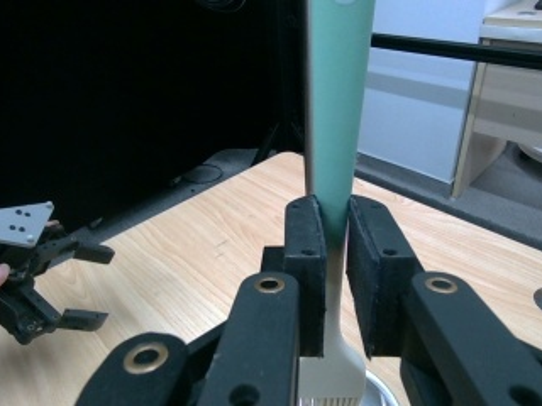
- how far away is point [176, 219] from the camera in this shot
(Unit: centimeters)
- 63.5cm
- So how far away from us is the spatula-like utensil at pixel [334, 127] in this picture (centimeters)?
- 8.4cm
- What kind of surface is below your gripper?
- A light wood-grain tabletop
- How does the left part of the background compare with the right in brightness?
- Left is very dark, right is brighter
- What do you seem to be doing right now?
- You seem to be holding a utensil upright by its handle between your gripper's fingers.
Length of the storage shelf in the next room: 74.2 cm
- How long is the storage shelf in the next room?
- The storage shelf in the next room is 74.2 cm long.
